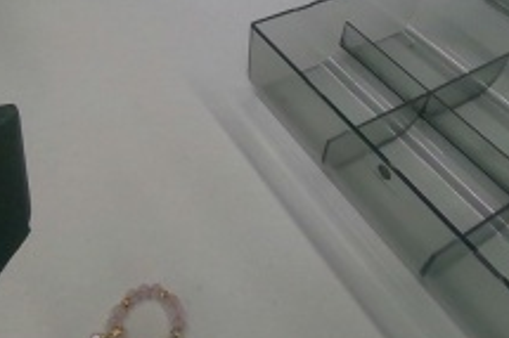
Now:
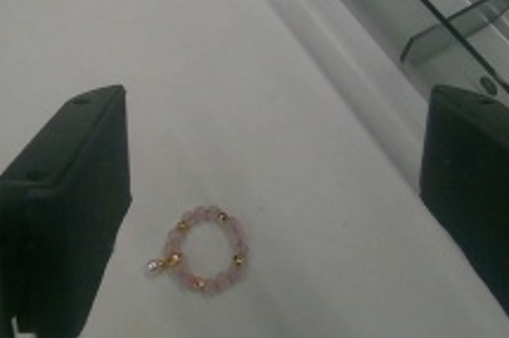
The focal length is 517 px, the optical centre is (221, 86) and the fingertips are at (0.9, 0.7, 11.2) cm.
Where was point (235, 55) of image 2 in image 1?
[183, 158]
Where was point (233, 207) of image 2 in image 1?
[174, 285]
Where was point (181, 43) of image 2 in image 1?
[135, 146]
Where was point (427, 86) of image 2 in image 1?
[347, 185]
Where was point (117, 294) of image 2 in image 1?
out of view
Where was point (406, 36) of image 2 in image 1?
[323, 140]
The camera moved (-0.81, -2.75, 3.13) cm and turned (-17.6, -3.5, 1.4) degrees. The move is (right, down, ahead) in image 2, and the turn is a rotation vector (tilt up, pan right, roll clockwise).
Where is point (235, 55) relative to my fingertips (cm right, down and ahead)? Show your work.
In image 1: (183, 158)
Lens distortion: small
With the camera's turn undone = (183, 158) rotated by (17.6, 3.5, -1.4) degrees = (215, -2)
Shift in y = -2 - 55 = -57 px
Pixels from centre = -2 - 86 = -88 px
Depth = (focal length · move down - pixels from centre · move ahead) / shift = (517 · (-2.75) - (-88) · 3.13) / (-57) = (-1421.75 - (-275.44)) / (-57) = -1146.31 / (-57) = 20.1 cm
Right of the camera = (x - centre x) · depth / focal length = (235 - 221) · 20.1 / 517 = 0.5 cm
Down from the camera = (y - centre y) · depth / focal length = (55 - 86) · 20.1 / 517 = -1.2 cm
From the fingertips = (right, down, depth) - fingertips = (0.5, -1.2, 20.1) - (0.9, 0.7, 11.2) = (-0.4, -1.9, 8.9) cm
Between the fingers? no
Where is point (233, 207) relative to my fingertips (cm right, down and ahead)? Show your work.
In image 1: (174, 285)
Lens distortion: small
With the camera's turn undone = (174, 285) rotated by (17.6, 3.5, -1.4) degrees = (211, 117)
Shift in y = 117 - 207 = -90 px
Pixels from centre = 117 - 86 = 31 px
Depth = (focal length · move down - pixels from centre · move ahead) / shift = (517 · (-2.75) - 31 · 3.13) / (-90) = (-1421.75 - 97.03) / (-90) = -1518.78 / (-90) = 16.9 cm
Right of the camera = (x - centre x) · depth / focal length = (233 - 221) · 16.9 / 517 = 0.4 cm
Down from the camera = (y - centre y) · depth / focal length = (207 - 86) · 16.9 / 517 = 4.0 cm
From the fingertips = (right, down, depth) - fingertips = (0.4, 4.0, 16.9) - (0.9, 0.7, 11.2) = (-0.5, 3.3, 5.7) cm
Between the fingers? no
